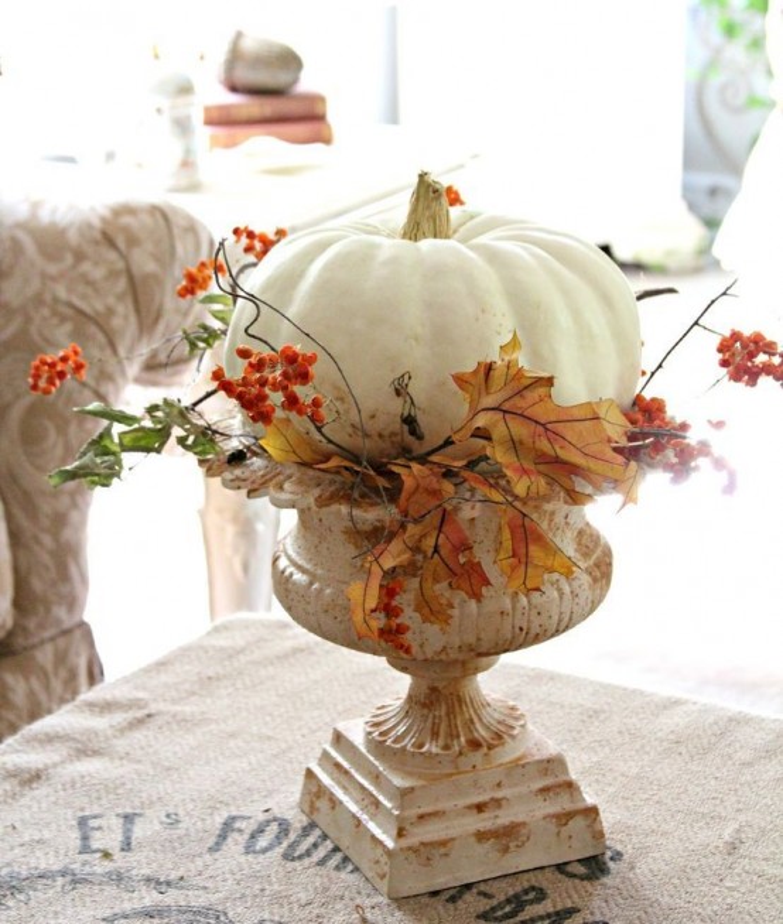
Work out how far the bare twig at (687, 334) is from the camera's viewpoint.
The bare twig at (687, 334) sits about 137.1cm away.
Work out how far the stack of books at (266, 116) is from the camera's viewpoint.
The stack of books at (266, 116) sits about 322.1cm away.
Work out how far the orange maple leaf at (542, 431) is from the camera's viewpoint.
The orange maple leaf at (542, 431) sits about 125.2cm away.
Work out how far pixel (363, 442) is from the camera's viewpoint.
Pixel (363, 442) sits about 128.4cm away.
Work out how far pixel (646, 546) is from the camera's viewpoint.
Pixel (646, 546) sits about 355.1cm away.
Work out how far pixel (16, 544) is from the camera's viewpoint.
Pixel (16, 544) sits about 207.1cm away.
